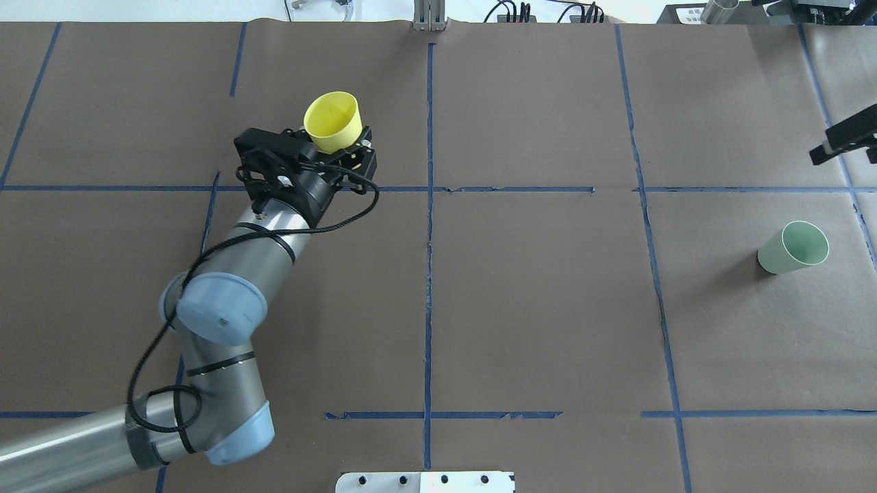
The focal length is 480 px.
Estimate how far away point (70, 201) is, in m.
0.888
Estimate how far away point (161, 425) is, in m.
0.508
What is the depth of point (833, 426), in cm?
76.0
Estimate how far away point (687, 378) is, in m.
0.783
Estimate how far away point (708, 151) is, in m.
0.933
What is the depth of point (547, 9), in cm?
120.1
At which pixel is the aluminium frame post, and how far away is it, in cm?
(429, 15), 99.0 cm
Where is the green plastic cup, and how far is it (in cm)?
(800, 244), 82.1 cm
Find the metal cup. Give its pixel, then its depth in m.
(716, 12), 1.074 m
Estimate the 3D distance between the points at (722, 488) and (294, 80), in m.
1.045
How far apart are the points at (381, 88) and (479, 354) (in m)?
0.566
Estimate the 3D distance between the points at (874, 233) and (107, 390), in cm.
134.7
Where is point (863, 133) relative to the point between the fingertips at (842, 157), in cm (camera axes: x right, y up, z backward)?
-5.3, 0.9, 9.2
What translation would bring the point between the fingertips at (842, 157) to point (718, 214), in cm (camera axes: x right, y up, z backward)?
-0.6, -5.7, -26.6
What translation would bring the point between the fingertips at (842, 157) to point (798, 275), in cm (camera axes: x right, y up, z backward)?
10.2, -16.7, -21.3
